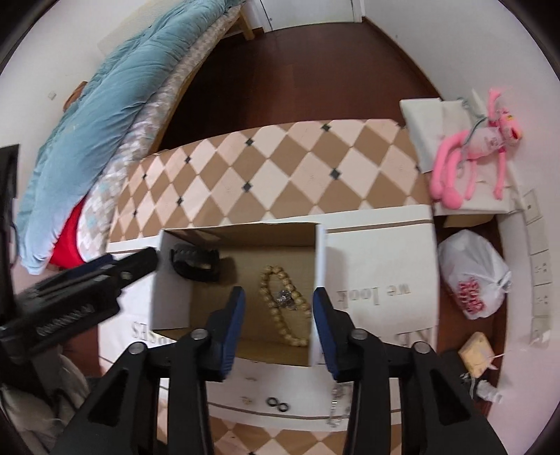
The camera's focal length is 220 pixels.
- how far away is point x=225, y=317 from the camera in this shot
- 9.1 cm.
- how much further is point x=196, y=177 than point x=231, y=238 from the cam
- 9.0 cm.
- Estimate the camera's range to point x=205, y=258.
- 23.5 cm.
- What's the range from the camera to point x=405, y=177?
- 23.7 cm.
